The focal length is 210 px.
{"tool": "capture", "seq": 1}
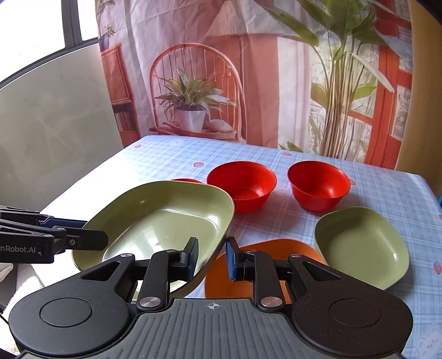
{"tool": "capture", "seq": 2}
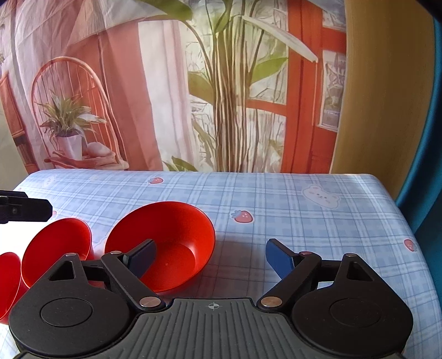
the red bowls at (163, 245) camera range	23.6cm
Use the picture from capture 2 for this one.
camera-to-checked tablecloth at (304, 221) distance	26.1cm
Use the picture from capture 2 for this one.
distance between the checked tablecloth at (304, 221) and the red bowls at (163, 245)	18.7cm
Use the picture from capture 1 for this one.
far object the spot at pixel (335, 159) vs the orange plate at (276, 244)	the spot at pixel (335, 159)
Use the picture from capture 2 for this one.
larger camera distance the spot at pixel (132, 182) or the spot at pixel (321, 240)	the spot at pixel (132, 182)
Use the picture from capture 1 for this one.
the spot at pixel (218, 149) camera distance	55.0cm
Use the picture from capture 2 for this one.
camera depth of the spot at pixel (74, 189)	37.1cm
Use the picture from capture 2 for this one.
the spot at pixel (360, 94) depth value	29.0cm
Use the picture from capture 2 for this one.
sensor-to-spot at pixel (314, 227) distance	25.0cm
